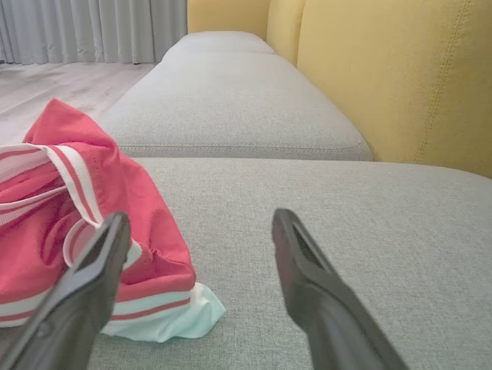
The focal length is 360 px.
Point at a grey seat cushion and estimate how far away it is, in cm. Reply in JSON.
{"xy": [219, 105], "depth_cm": 74.6}
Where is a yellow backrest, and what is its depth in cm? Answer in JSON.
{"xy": [474, 38], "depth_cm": 49.2}
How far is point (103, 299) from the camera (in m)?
0.088
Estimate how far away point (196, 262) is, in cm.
27.3
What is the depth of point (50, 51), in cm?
371.4
